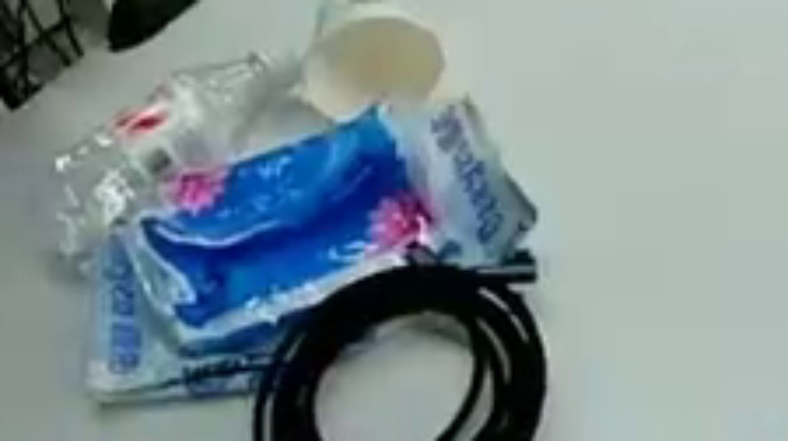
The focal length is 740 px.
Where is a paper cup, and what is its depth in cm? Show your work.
Pixel: (372, 57)
Edges: (330, 114), (403, 11)
Apparent size = sqrt((403 - 330)^2 + (114 - 11)^2) = 126 px
Real size: about 7.2 cm
Distance = focal length * real size / apparent size = 740 * 7.2 / 126 = 42.3 cm
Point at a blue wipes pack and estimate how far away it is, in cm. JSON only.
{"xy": [246, 243], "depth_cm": 32.1}
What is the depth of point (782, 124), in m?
0.33
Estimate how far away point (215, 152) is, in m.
0.40
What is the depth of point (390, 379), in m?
0.28
